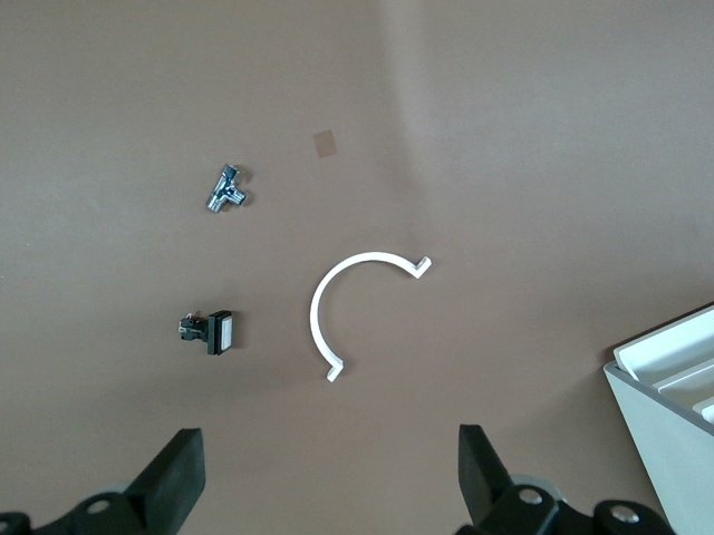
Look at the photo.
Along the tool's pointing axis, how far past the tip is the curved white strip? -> Approx. 14.9 inches.
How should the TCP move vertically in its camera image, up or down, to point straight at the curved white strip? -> Nudge it up.
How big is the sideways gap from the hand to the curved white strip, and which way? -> For the curved white strip: 3.2 inches to the right.
